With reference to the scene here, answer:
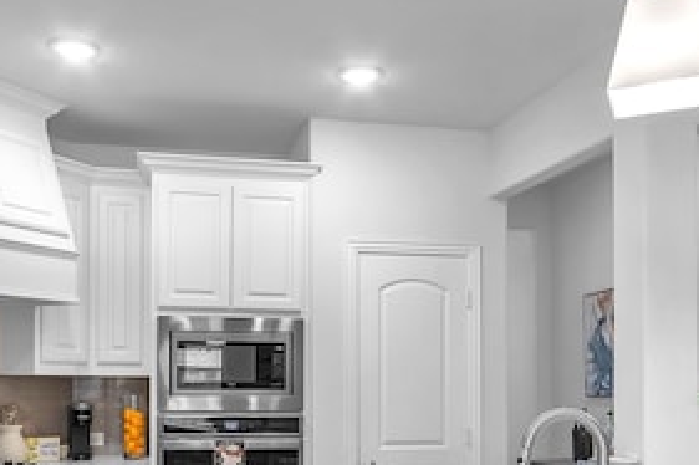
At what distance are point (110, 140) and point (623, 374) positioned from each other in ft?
9.20

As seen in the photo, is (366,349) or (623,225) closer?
(623,225)

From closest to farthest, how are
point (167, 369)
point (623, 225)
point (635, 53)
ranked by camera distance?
point (635, 53) < point (623, 225) < point (167, 369)

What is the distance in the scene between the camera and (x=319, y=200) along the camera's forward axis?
159 inches

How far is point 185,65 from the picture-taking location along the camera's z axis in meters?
3.37

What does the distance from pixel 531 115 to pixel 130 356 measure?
7.11ft

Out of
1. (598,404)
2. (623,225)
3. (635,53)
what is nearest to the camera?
(635,53)

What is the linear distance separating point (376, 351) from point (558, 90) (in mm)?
1436

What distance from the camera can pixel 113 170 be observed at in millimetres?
3938

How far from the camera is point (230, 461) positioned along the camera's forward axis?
3.67 meters

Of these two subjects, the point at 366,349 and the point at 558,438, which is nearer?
the point at 366,349

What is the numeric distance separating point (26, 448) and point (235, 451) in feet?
3.16

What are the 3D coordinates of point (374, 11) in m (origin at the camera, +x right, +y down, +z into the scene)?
(0.08, -0.73, 2.92)

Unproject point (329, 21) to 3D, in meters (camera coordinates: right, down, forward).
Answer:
(-0.08, -0.71, 2.99)

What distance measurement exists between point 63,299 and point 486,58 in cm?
201

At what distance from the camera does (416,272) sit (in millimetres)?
4162

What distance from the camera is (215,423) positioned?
3698 millimetres

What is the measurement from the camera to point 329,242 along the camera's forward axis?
4036mm

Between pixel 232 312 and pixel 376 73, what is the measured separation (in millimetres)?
1237

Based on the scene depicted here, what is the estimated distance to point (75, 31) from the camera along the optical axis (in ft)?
9.85

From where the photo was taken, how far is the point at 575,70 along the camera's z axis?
3.51 meters

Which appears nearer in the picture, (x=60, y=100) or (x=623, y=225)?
(x=623, y=225)

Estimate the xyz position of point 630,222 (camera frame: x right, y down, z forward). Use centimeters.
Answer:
(100, -2, 309)
